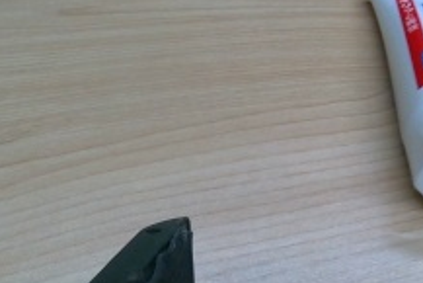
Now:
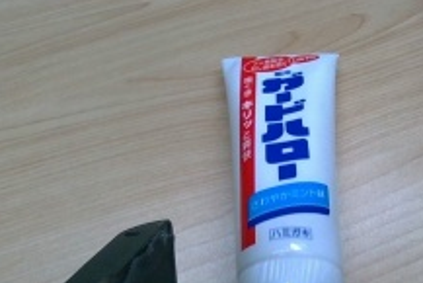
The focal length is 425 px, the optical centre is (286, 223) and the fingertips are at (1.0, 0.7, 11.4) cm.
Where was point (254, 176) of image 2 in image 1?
out of view
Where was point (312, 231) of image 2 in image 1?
out of view
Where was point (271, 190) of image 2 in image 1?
out of view
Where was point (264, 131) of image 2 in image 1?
out of view
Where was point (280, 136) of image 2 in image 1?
out of view
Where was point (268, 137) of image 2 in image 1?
out of view
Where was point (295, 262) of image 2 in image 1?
out of view
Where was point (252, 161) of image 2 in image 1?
[420, 30]
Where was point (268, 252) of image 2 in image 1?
out of view
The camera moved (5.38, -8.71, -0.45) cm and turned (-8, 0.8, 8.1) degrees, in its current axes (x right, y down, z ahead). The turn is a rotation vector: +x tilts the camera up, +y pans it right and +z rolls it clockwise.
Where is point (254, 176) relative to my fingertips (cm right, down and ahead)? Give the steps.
Match in image 1: out of view, so can't triangulate
Depth by eye ≈ 16.4 cm
Right of the camera = (x - centre x) · depth / focal length = (254 - 286) · 16.4 / 425 = -1.2 cm
Down from the camera = (y - centre y) · depth / focal length = (176 - 223) · 16.4 / 425 = -1.8 cm
Offset = (right, down, depth) - fingertips = (-1.2, -1.8, 16.4) - (1.0, 0.7, 11.4) = (-2.2, -2.5, 5.0) cm
Would the fingertips close on that exact spot? no
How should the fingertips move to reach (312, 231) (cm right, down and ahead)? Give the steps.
Match in image 1: out of view, so can't triangulate
Depth by eye ≈ 14.9 cm
Right of the camera = (x - centre x) · depth / focal length = (312 - 286) · 14.9 / 425 = 0.9 cm
Down from the camera = (y - centre y) · depth / focal length = (231 - 223) · 14.9 / 425 = 0.3 cm
Offset = (right, down, depth) - fingertips = (0.9, 0.3, 14.9) - (1.0, 0.7, 11.4) = (-0.1, -0.4, 3.5) cm
Would the fingertips close on that exact spot? no
